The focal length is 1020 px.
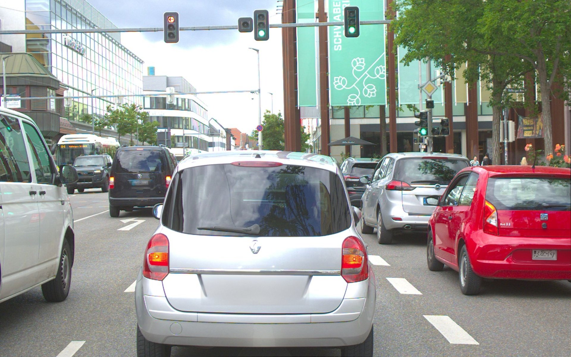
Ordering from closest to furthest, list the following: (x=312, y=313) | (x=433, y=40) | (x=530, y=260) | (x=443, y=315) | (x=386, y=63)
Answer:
(x=312, y=313) → (x=443, y=315) → (x=530, y=260) → (x=433, y=40) → (x=386, y=63)

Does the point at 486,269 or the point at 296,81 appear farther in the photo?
the point at 296,81

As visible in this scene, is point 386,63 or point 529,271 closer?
point 529,271

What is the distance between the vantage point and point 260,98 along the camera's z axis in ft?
214

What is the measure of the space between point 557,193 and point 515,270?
4.52ft

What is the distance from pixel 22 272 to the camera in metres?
8.43

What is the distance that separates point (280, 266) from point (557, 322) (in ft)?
13.7

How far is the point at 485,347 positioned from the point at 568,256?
297 centimetres

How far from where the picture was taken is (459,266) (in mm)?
12100

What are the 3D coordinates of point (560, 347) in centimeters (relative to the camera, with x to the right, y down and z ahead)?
(229, 142, 843)

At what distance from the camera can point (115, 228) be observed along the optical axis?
2168 cm

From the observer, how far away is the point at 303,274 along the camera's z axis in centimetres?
666

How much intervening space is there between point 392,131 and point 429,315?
61230 millimetres

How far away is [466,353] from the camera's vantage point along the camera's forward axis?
26.6 feet

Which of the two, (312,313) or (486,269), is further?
(486,269)

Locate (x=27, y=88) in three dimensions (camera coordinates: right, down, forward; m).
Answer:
(-18.20, -6.13, 72.41)

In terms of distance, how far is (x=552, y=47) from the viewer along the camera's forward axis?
77.6ft

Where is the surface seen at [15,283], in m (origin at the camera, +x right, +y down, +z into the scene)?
(-2.17, 0.88, 8.24)

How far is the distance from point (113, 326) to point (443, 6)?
18318mm

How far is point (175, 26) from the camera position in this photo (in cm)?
3454

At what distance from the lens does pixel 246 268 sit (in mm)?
6639

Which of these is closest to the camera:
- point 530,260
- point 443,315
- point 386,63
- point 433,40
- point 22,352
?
point 22,352

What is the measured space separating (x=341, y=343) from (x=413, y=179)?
11.1 metres
